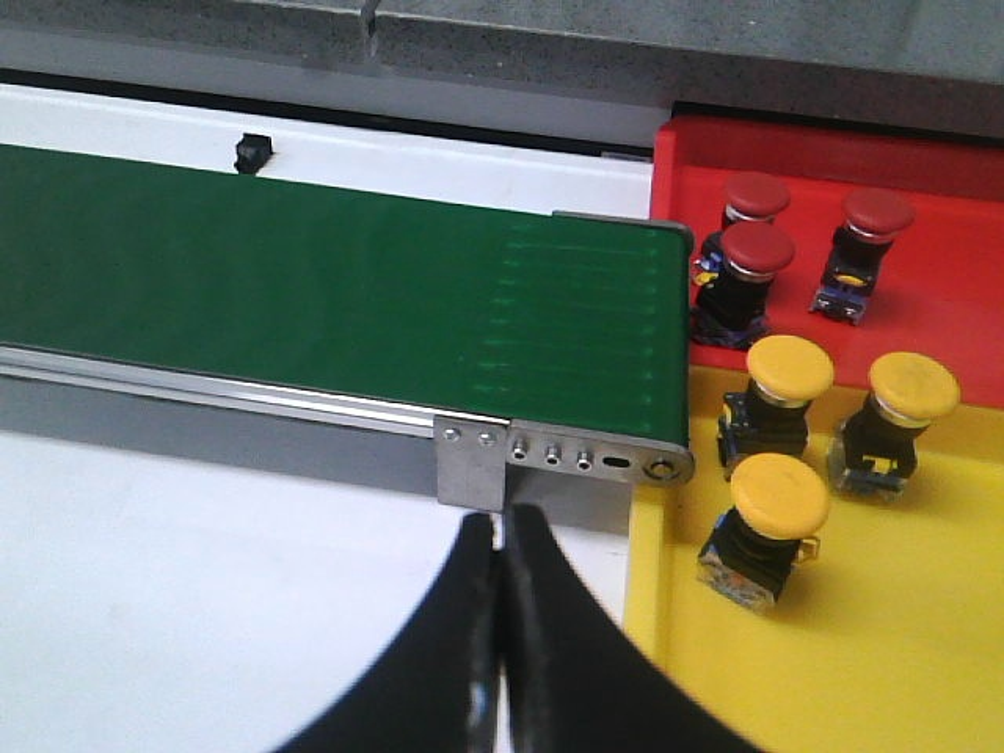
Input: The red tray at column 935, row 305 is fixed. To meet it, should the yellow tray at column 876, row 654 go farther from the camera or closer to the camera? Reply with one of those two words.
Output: Farther.
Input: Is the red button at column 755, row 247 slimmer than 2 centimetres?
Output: No.
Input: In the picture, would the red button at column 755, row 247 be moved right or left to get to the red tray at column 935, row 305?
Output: Right.
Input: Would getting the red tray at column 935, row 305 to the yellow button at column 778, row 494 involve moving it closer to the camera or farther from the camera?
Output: Closer.
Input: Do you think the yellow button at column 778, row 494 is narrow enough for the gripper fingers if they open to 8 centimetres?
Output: Yes.
